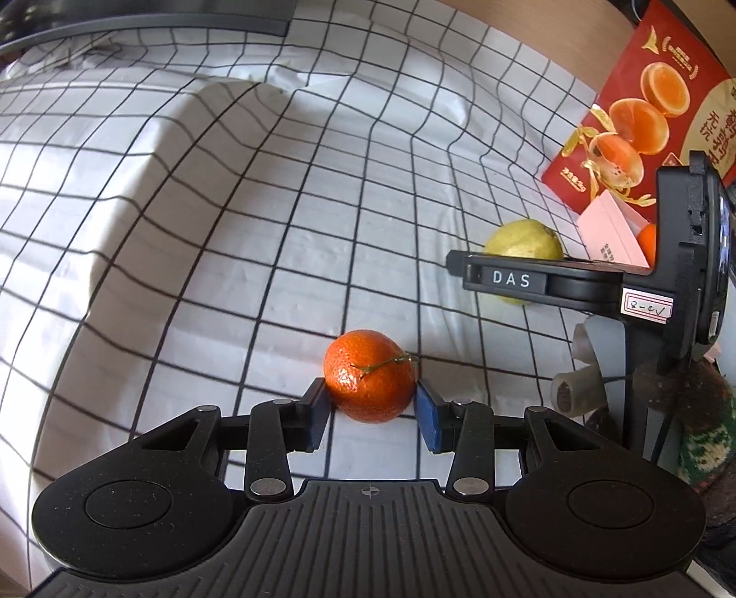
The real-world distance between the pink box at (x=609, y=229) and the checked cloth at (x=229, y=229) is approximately 398 millimetres.
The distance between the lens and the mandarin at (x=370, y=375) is 133 millimetres.
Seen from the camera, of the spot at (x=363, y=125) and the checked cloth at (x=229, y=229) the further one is the spot at (x=363, y=125).
